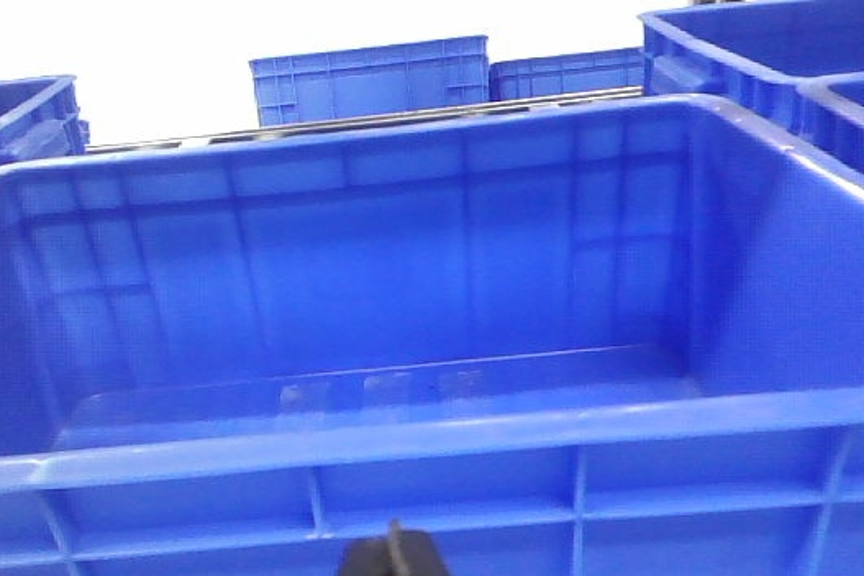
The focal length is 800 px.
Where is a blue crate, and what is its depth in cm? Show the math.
Pixel: (441, 73)
Opposite edges: (256, 93), (487, 68)
Apparent size = √((487 − 256)² + (93 − 68)²) = 232 px
True size ≈ 39.0 cm
Distance from the camera = focal length × true size ÷ apparent size = 800 × 39.0 ÷ 232 = 134.5 cm
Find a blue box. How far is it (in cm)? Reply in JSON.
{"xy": [581, 73], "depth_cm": 161.2}
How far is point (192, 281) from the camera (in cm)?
49.9
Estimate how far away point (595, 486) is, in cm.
20.7
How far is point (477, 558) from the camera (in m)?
0.219
